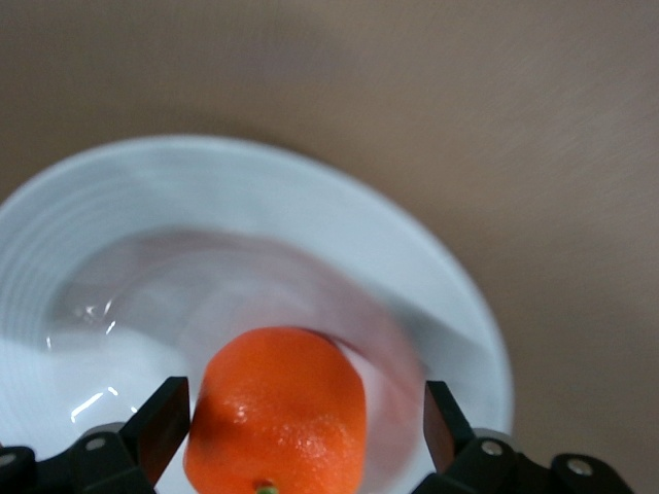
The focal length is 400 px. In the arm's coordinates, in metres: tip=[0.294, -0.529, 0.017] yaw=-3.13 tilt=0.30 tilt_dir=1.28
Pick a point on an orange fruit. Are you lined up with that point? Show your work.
Orange fruit: pixel (276, 412)
Where the gripper would land: (307, 402)
Gap right in the image ≈ -0.006 m
Gap up in the image ≈ 0.020 m (measured in the arm's xy plane; from this camera angle, the point appears below the landing spot)
Image right, in the arm's axes = (cos(yaw), sin(yaw)) = (cos(-3.13), sin(-3.13)) = (-1.000, -0.012)
Image up, in the arm's axes = (-sin(yaw), cos(yaw)) = (0.012, -1.000)
Move = gap right * image right + gap up * image up = -0.006 * (-1.000, -0.012) + 0.020 * (0.012, -1.000) = (0.006, -0.020) m
New position = tip + move = (0.294, -0.529) + (0.006, -0.020) = (0.300, -0.549) m
Length of the move = sqrt(0.006^2 + (-0.020)^2) = 0.021 m
Lined up (within 0.02 m)? 0.021 >= 0.02, so no
